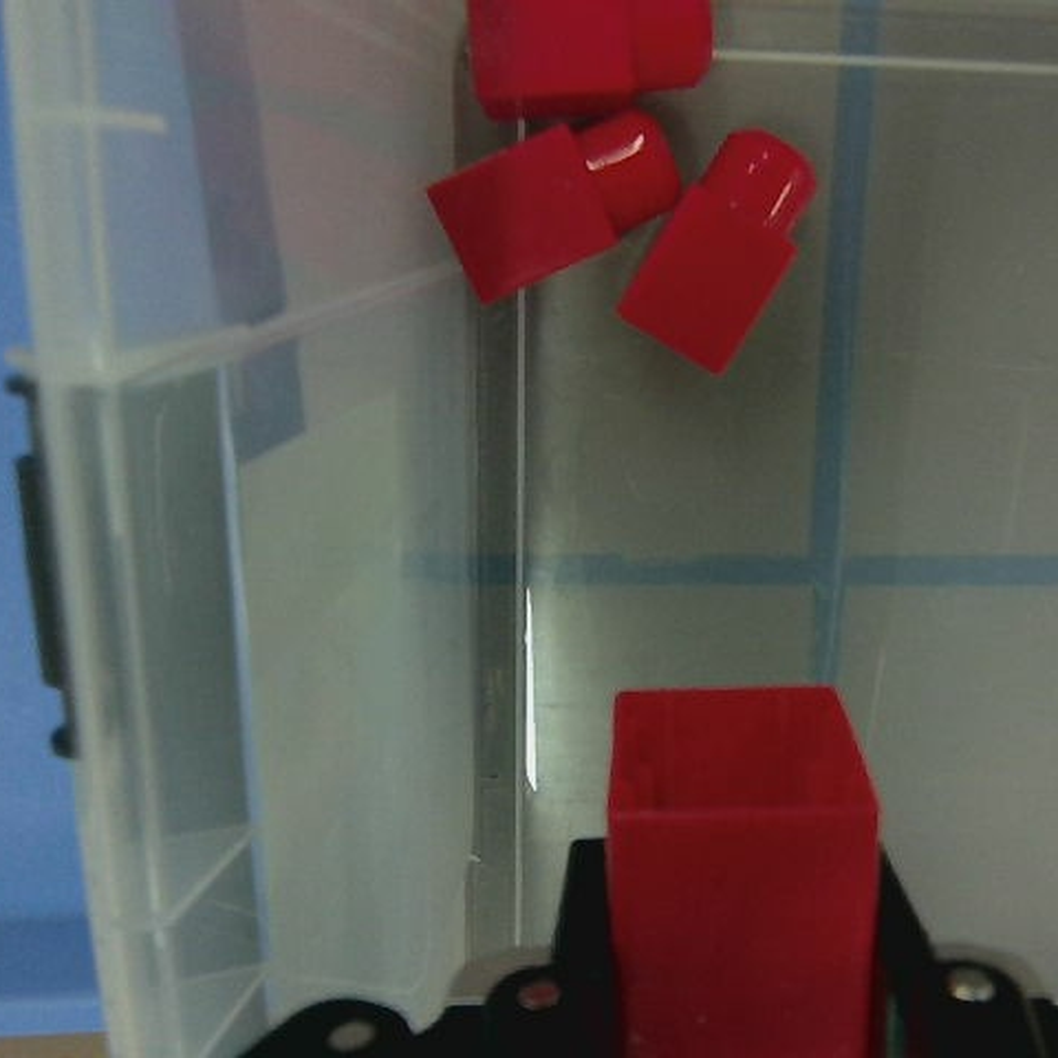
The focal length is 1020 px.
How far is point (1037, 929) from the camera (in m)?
0.358
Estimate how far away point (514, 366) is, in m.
0.294
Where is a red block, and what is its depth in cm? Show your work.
Position in the image: (710, 854)
Opposite edges: (609, 872), (876, 872)
Size in pixels = 876 − 609 = 267 px
Actual size ≈ 3.2 cm
Distance from the camera = focal length × actual size / size in pixels = 1020 × 3.2 / 267 = 12.2 cm
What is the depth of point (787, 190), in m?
0.251
